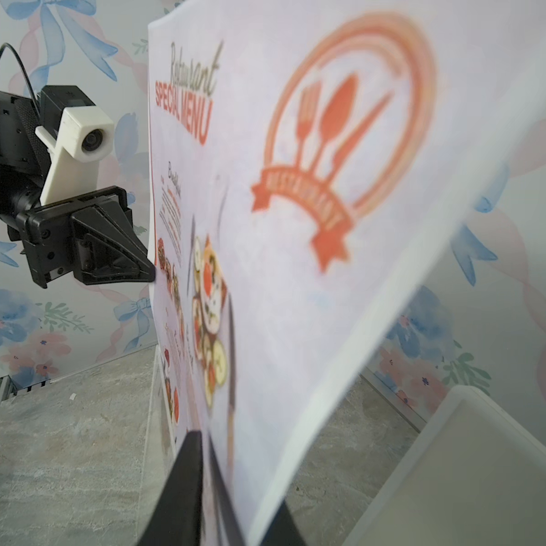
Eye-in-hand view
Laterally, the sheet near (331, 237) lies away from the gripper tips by 1.6 centimeters to the right.
